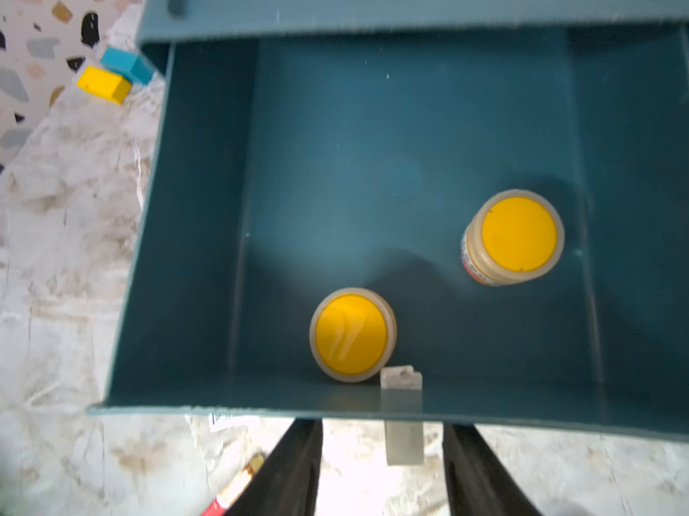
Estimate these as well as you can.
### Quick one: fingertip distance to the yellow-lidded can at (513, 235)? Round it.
0.08 m.

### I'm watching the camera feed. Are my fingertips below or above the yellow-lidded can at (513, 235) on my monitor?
Below.

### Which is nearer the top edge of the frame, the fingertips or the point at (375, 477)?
The fingertips.

